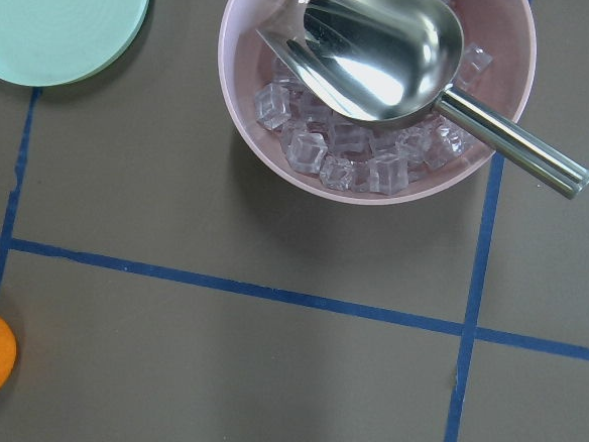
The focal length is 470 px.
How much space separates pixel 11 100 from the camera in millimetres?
422

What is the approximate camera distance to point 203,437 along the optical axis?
38.7 cm

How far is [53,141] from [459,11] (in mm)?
353

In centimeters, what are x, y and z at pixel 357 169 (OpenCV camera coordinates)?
(4.6, -3.8, 33.7)

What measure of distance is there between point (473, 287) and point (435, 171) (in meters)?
0.110

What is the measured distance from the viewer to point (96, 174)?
1.343ft

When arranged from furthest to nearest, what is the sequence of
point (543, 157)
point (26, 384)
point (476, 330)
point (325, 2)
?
point (26, 384), point (476, 330), point (325, 2), point (543, 157)

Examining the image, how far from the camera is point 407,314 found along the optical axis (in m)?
0.376

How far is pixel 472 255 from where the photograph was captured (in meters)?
0.373

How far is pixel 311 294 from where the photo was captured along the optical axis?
15.15 inches

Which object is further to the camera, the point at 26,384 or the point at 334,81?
the point at 26,384

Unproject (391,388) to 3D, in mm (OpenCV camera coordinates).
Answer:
(78, 135, 374)

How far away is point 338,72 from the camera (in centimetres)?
31.3

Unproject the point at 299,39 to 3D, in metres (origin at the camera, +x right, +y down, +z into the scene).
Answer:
(0.003, -0.132, 0.339)

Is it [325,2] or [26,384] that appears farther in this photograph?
[26,384]

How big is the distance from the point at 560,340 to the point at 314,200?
0.225 m

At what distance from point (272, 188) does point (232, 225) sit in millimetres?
46

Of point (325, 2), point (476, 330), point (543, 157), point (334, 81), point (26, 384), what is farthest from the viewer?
point (26, 384)

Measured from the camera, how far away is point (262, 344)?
0.386m

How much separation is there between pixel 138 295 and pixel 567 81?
0.397 meters

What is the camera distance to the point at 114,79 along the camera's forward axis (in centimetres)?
41.3

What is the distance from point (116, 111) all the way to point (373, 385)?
0.319 m

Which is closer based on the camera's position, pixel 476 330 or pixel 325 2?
pixel 325 2
